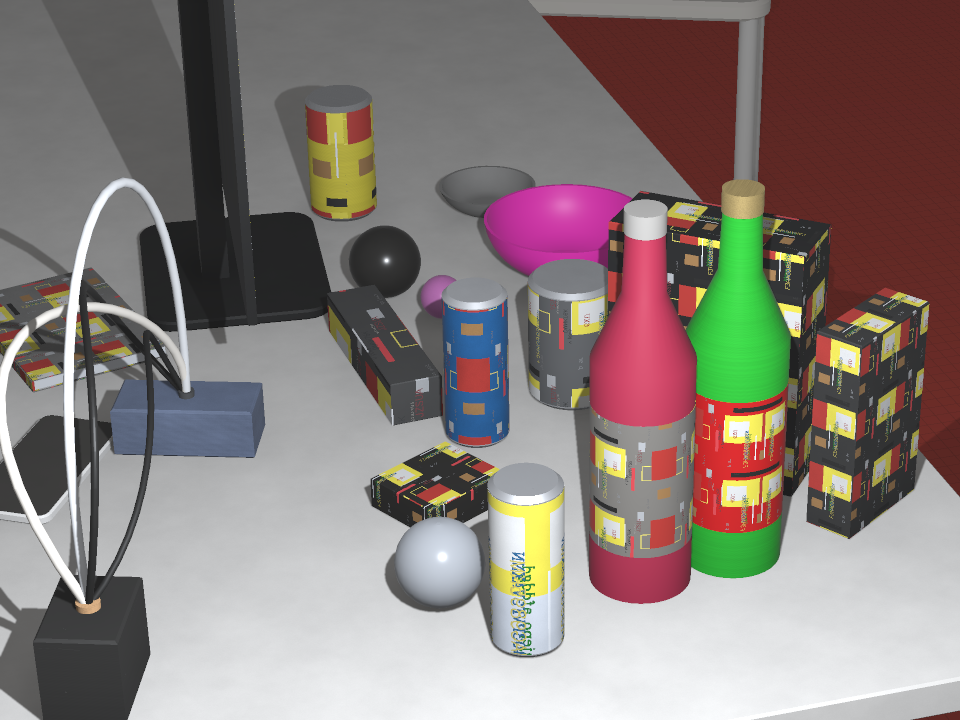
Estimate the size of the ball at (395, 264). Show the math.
Real span: about 6.5 cm
Opposite edges: (353, 246), (418, 274)
Span in pixels = sqrt((418 - 353)^2 + (274 - 246)^2) = 71 px
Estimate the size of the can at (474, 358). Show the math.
Real span: about 14.0 cm
Opposite edges: (474, 278), (476, 447)
Span in pixels = sqrt((476 - 474)^2 + (447 - 278)^2) = 169 px
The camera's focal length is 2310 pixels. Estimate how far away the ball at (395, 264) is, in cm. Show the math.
Depth = focal length * real span / span in pixels = 2310 * 6.5 / 71 = 211.5 cm
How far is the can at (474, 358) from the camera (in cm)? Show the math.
Depth = focal length * real span / span in pixels = 2310 * 14.0 / 169 = 191.4 cm
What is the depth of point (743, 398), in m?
1.65
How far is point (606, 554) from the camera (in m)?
1.69
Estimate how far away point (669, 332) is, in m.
1.61
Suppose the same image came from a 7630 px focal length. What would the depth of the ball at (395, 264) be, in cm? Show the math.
Depth = focal length * real span / span in pixels = 7630 * 6.5 / 71 = 698.5 cm
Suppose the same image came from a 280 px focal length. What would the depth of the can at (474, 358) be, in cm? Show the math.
Depth = focal length * real span / span in pixels = 280 * 14.0 / 169 = 23.2 cm
